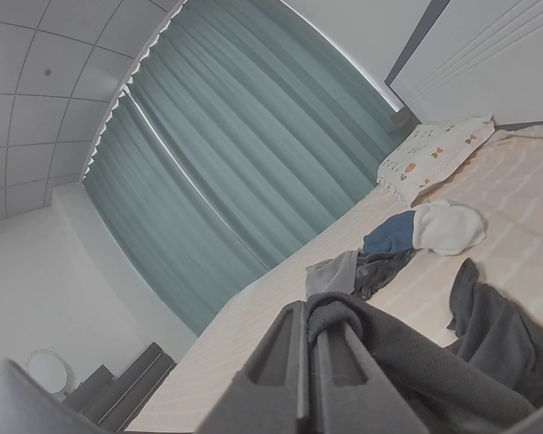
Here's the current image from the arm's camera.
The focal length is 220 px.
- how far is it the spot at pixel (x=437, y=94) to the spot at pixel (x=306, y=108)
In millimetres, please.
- about 1032 millimetres
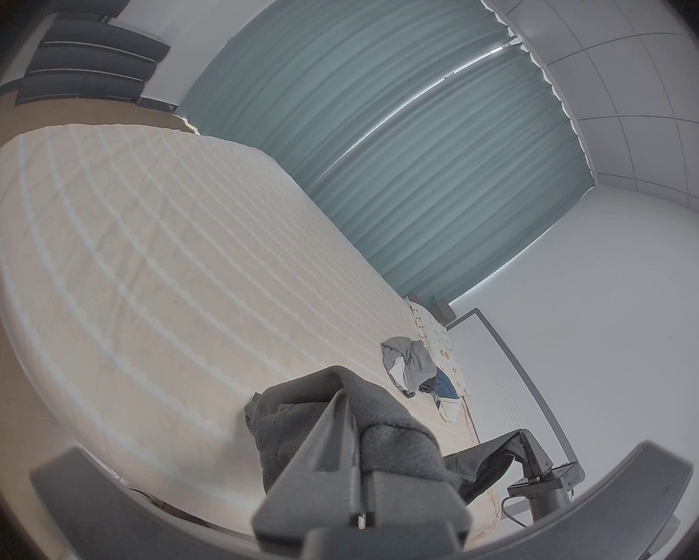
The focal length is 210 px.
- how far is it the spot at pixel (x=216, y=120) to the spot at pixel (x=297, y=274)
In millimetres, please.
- about 1904 millimetres
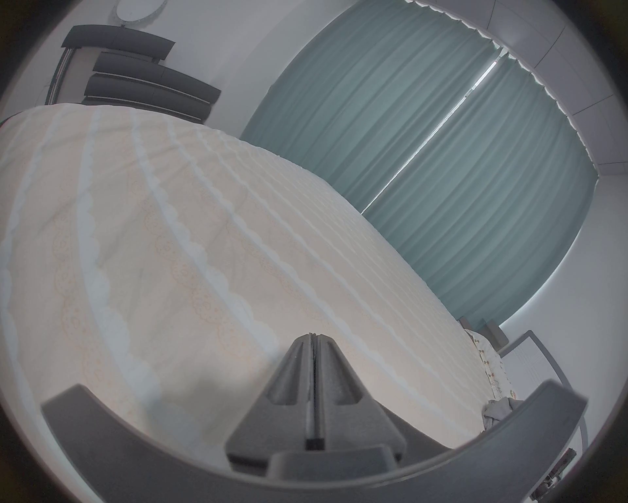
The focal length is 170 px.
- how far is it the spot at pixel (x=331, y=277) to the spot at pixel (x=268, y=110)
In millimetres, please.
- about 2043 millimetres
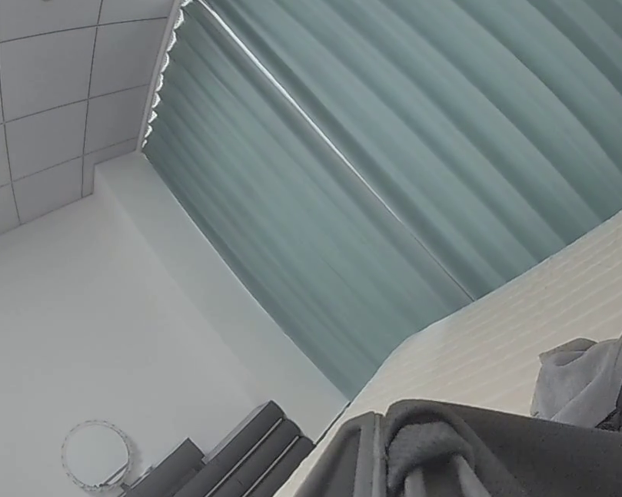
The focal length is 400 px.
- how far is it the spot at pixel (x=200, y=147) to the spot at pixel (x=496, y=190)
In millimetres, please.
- about 2144 millimetres
